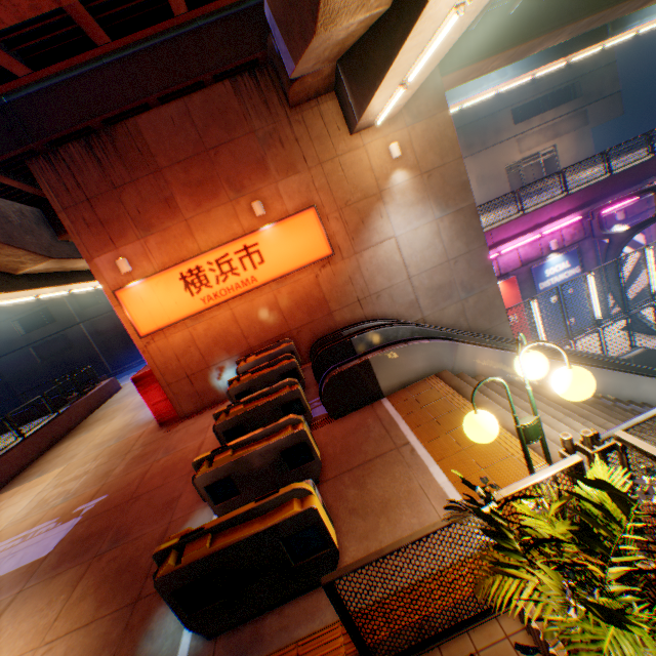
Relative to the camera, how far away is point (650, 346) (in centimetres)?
1462

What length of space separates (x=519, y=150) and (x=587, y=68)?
1066 centimetres

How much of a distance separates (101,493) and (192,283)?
6.19 meters

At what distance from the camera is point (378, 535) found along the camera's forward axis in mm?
4238

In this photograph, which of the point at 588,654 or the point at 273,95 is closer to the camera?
the point at 588,654

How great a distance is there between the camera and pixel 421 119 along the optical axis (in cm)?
1041

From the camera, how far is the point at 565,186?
16.4 m

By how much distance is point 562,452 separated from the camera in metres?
2.92

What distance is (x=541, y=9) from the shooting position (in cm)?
1348

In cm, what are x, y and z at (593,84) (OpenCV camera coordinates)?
(2889, -2644, 3562)

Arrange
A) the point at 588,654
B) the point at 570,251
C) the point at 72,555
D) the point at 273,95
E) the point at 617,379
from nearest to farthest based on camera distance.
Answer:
the point at 588,654, the point at 72,555, the point at 617,379, the point at 273,95, the point at 570,251

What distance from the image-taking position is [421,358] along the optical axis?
23.9 feet

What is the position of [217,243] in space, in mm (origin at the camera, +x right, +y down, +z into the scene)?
(-3470, -2663, 10328)

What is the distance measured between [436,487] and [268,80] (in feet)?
36.7

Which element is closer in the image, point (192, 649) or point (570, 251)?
point (192, 649)

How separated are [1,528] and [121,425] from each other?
484cm

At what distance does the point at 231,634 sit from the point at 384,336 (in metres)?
6.84

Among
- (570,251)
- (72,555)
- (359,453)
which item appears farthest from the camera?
(570,251)

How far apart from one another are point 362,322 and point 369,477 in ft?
21.7

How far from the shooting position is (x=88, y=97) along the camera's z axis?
9.13m

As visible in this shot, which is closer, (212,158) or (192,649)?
(192,649)

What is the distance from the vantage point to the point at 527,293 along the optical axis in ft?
55.4

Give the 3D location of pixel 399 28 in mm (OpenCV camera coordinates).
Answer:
(1239, -5217, 5707)
